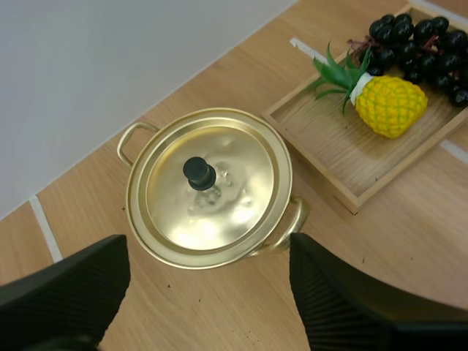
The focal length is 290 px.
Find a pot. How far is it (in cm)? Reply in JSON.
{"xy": [208, 186], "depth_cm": 26.8}
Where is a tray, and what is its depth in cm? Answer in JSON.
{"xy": [328, 139], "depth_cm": 34.1}
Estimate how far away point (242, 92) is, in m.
0.410
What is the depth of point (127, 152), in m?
0.411
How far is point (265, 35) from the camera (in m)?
0.445
